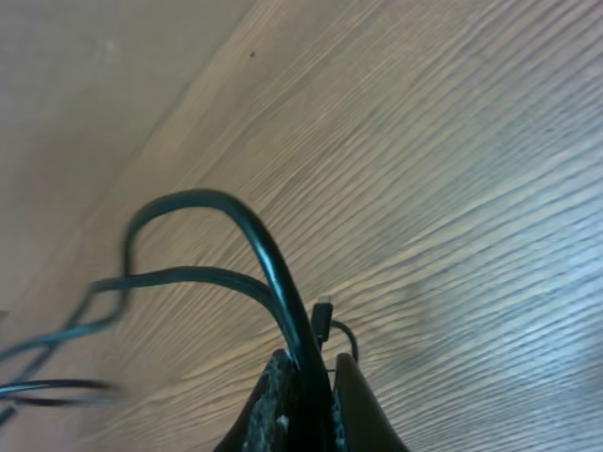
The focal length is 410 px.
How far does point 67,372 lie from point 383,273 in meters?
0.638

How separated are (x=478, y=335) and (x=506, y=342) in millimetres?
18

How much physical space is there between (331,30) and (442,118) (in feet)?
0.557

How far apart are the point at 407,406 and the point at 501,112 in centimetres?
21.1

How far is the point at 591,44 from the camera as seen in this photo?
9.23 inches

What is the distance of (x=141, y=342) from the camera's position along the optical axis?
1.798 ft

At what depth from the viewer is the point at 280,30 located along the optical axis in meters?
0.454

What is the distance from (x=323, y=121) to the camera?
0.384 metres

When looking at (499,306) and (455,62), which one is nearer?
(499,306)

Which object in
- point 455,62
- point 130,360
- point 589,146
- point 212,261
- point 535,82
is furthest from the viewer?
point 130,360

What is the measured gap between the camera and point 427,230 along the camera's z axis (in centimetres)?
28.9

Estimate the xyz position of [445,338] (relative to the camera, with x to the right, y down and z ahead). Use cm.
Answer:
(9.6, 7.5, 26.7)

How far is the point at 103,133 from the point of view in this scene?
24.50 inches

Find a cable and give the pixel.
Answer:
(258,245)

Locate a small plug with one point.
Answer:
(322, 312)

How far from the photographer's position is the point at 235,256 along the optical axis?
441mm

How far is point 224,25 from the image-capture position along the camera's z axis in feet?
1.714

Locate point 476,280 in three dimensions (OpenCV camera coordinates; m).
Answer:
(0.115, 0.036, 0.260)

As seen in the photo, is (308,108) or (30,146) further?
(30,146)
